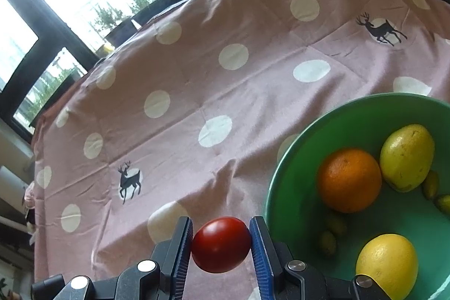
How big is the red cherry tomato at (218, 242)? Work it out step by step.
True size ≈ 2.7 cm
Edge pixels: (202, 226), (240, 263)
Size in pixels = √((240 − 202)² + (263 − 226)²) = 53 px
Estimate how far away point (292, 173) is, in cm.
18.4
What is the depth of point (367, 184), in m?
0.159
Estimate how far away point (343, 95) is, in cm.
27.3
